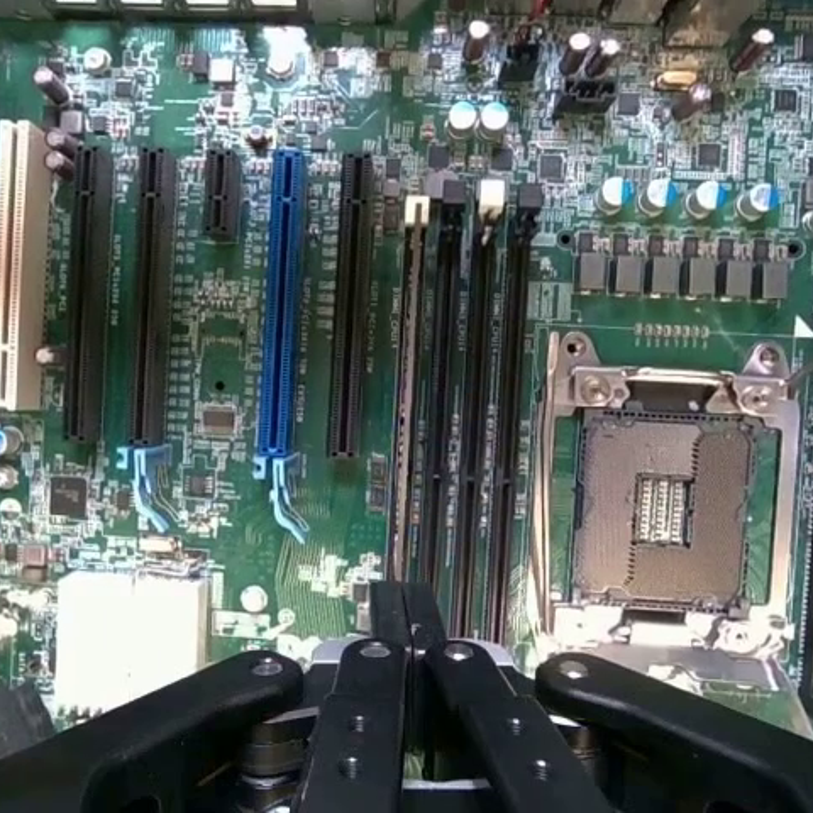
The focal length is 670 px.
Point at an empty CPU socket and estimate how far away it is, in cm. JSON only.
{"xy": [664, 493], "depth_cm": 19.8}
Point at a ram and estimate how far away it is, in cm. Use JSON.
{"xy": [405, 407], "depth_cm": 20.1}
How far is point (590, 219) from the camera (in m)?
0.199
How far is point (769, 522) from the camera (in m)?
0.197
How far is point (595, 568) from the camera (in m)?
0.198
